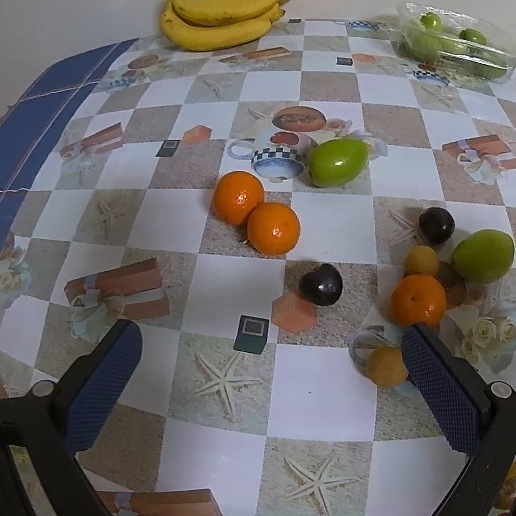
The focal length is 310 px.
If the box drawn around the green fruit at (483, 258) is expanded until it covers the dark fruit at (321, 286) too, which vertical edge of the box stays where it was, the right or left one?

Right

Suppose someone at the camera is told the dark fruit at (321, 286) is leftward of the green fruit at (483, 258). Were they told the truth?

Yes

